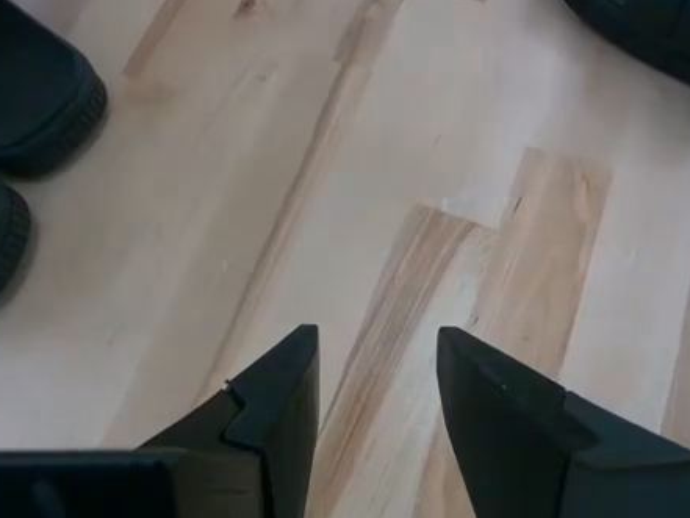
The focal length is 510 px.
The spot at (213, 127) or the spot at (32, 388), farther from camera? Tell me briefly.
The spot at (213, 127) is further.
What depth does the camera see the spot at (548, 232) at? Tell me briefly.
24.5 cm or so.
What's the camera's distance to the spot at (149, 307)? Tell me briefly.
23.4 cm.
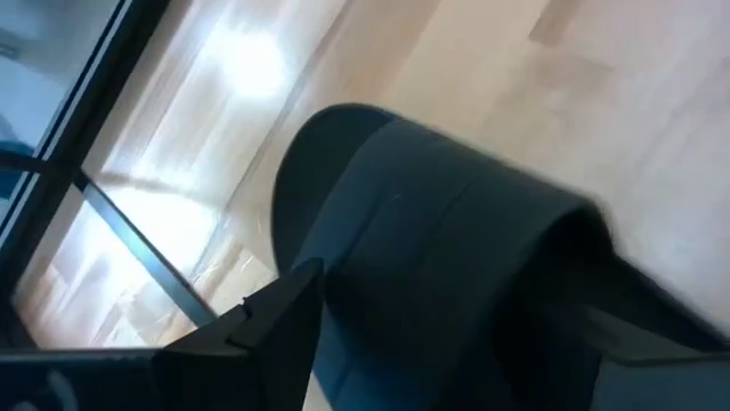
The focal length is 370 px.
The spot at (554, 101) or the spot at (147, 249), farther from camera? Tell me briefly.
The spot at (147, 249) is further.
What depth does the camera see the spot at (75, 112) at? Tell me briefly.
26.2 cm or so.
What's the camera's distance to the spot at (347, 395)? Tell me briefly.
9.8 cm.
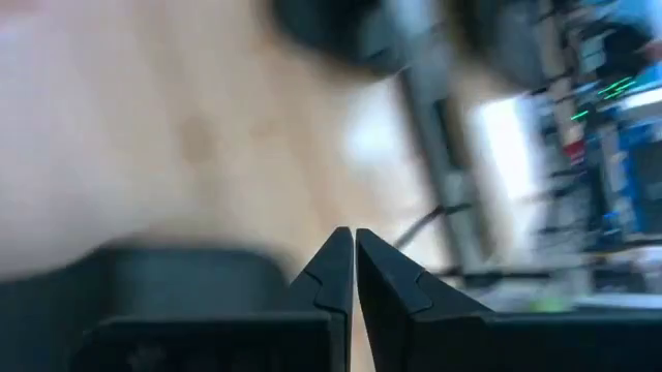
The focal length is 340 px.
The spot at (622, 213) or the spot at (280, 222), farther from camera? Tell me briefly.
The spot at (622, 213) is further.
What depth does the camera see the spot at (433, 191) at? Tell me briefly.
52.0 cm or so.
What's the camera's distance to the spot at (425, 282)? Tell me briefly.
7.0 cm.
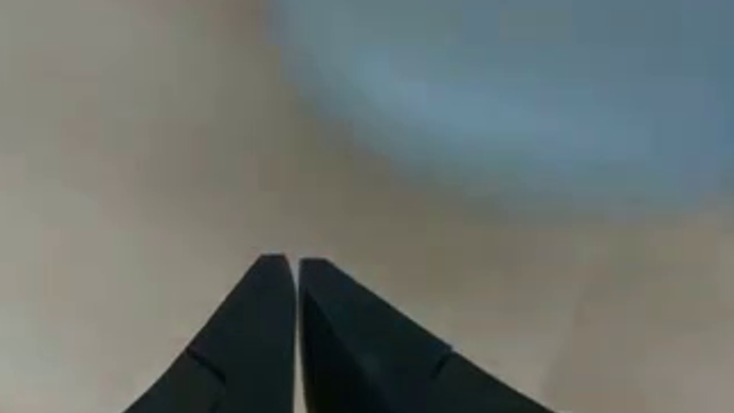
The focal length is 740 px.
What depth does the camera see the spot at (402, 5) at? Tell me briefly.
12.0 cm or so.
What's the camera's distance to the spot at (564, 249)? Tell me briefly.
12.9 cm.
